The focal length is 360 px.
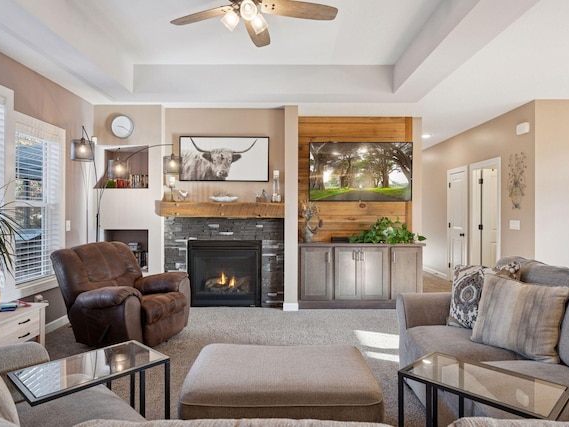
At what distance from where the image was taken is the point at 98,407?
144cm

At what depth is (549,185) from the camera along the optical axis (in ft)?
14.7

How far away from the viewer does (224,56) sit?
3762 mm

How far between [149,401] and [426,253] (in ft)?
21.7

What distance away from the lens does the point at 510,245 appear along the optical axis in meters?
4.98

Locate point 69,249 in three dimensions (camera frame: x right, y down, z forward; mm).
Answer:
(-1992, 333, 3354)

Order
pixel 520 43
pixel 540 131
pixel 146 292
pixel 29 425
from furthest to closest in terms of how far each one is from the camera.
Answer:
pixel 540 131 > pixel 146 292 > pixel 520 43 > pixel 29 425

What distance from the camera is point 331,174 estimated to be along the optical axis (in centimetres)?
498

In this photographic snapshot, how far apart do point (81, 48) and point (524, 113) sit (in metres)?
5.05

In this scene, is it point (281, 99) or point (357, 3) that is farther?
point (281, 99)

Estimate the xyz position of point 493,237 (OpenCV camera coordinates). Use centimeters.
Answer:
(345, 40, 606)

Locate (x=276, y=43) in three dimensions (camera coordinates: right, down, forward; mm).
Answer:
(-76, -1604, 3441)

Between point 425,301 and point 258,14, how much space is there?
2265mm

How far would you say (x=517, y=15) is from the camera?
238 cm

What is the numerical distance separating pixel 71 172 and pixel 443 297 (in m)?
4.09

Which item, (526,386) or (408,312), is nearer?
(526,386)

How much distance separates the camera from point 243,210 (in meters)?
4.63

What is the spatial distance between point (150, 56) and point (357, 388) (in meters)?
3.65

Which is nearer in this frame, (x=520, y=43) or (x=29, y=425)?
(x=29, y=425)

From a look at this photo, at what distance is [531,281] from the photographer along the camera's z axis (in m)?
2.28

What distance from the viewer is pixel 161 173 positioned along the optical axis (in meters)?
4.68

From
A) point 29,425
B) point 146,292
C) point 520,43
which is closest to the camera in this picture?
point 29,425

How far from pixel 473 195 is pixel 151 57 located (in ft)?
16.9
